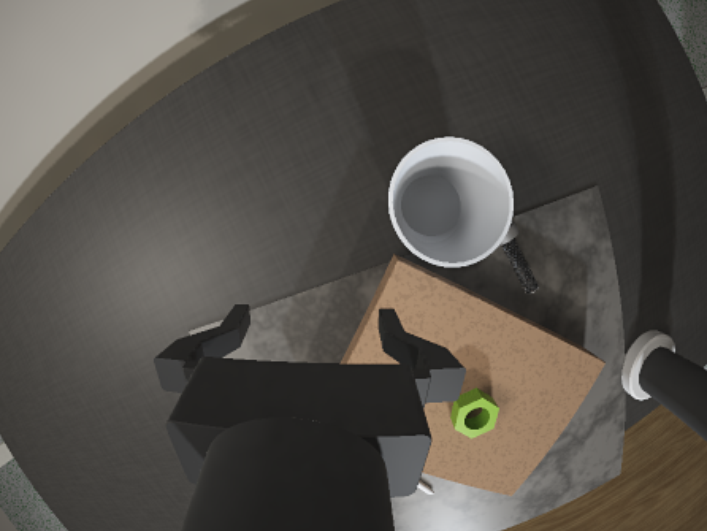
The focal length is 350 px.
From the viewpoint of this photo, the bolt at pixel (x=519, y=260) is 0.303 m away.
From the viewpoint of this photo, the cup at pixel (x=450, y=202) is 0.316 m away.
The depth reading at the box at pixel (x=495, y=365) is 0.293 m.
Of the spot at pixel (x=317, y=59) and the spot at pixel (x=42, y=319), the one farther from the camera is the spot at pixel (x=42, y=319).
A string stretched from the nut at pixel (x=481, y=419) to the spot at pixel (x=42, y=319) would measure 0.592 m.
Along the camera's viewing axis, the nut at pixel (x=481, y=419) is 0.292 m out.
